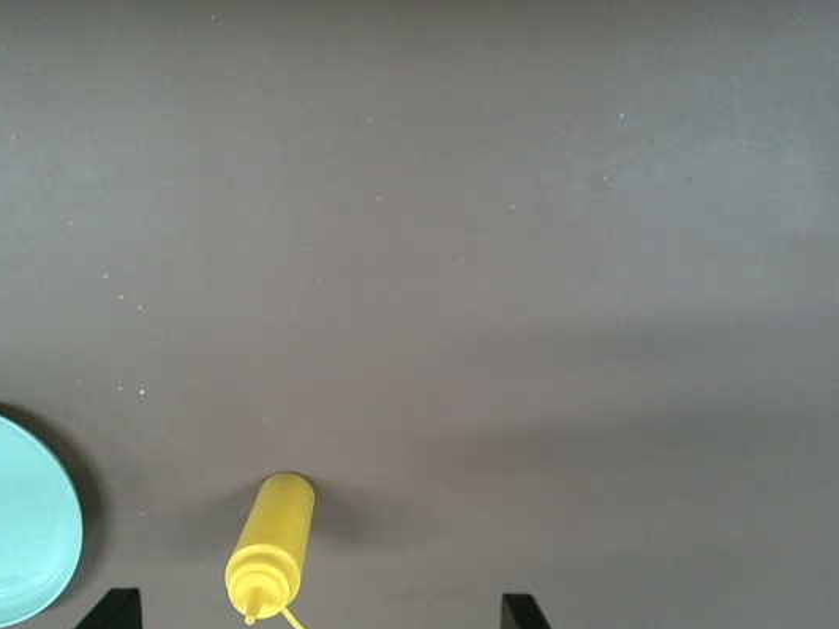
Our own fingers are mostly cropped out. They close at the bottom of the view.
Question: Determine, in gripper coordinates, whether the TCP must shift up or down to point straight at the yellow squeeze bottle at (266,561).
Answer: Down.

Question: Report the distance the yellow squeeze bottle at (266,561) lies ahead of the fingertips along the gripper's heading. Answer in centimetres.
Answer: 20.4 centimetres.

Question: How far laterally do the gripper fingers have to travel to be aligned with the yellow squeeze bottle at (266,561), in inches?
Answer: Left: 1.9 inches.

